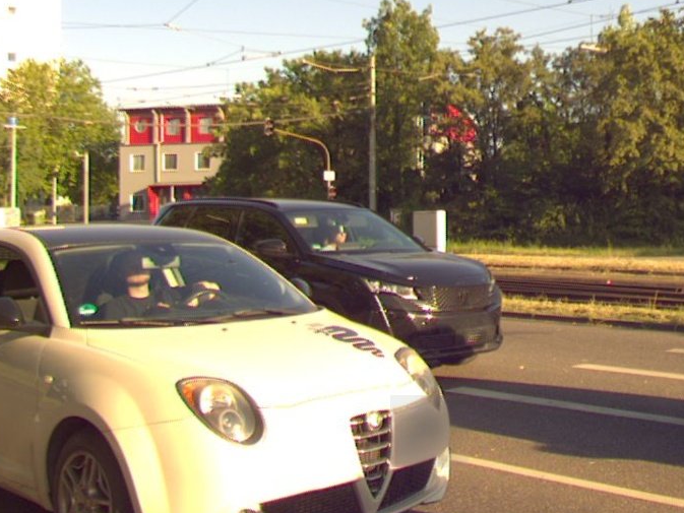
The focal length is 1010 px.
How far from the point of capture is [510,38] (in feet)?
182

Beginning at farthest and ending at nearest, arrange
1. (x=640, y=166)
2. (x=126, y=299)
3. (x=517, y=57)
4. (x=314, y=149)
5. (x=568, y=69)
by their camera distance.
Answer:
1. (x=314, y=149)
2. (x=568, y=69)
3. (x=517, y=57)
4. (x=640, y=166)
5. (x=126, y=299)

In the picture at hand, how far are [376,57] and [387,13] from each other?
408cm

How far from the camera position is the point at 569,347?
11.4m

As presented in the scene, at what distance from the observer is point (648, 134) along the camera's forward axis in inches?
1948

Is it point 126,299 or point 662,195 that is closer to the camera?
point 126,299

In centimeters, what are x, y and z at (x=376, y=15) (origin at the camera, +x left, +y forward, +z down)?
(-222, 6278, -1452)

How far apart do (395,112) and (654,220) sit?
20.6 m

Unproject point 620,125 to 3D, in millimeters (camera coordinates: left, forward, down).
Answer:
(-12898, 45354, -5880)

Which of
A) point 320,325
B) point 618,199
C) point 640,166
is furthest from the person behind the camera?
point 618,199

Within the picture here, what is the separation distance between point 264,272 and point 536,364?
16.1ft

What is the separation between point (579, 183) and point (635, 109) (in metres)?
4.97

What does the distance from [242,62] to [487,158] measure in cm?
3093

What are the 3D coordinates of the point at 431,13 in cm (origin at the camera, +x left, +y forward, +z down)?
(-544, 6043, -1422)

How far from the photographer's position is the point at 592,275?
2671cm

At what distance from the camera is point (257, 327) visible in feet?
16.0

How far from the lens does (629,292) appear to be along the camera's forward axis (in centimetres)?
2052

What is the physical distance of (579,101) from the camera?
5529 centimetres

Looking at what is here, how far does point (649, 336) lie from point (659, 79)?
1379 inches

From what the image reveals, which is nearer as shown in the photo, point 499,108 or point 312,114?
point 499,108

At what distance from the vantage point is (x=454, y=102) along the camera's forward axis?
174 ft

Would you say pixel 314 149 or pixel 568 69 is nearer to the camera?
pixel 568 69

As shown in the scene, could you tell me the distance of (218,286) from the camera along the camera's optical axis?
21.1ft
